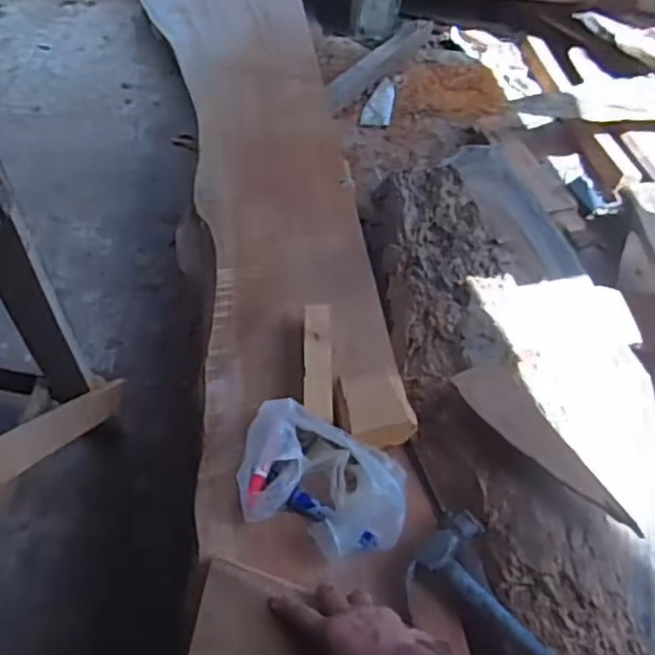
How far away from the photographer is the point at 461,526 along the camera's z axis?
0.72 m

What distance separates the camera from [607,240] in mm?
1621

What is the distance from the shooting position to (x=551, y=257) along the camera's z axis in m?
1.25

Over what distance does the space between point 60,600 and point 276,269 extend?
62.5 centimetres

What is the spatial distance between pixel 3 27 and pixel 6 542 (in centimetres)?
162.7

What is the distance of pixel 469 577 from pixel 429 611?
0.177 feet

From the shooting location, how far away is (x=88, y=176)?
1583 mm

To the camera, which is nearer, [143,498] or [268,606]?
[268,606]

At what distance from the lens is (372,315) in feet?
3.32

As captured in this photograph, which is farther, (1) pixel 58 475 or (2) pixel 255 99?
(2) pixel 255 99

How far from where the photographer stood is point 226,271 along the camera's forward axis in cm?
109.3

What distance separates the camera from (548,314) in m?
1.07

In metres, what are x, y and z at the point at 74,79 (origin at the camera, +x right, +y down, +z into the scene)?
(-0.680, -0.668, 1.846)

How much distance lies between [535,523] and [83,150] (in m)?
1.38

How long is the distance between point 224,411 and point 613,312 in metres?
0.69

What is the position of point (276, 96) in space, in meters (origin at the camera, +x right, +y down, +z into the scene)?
(-0.118, -0.530, 1.577)

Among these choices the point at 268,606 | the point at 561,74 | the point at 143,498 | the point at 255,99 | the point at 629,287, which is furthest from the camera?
the point at 561,74

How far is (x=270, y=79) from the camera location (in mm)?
1636

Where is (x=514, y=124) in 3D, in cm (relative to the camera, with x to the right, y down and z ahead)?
(50.1, -54.3, 184.9)

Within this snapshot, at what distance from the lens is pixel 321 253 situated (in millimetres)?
1100

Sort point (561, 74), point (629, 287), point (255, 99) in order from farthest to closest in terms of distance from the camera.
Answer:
point (561, 74), point (255, 99), point (629, 287)

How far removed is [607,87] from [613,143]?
25.0cm

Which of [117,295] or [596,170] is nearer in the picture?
[117,295]
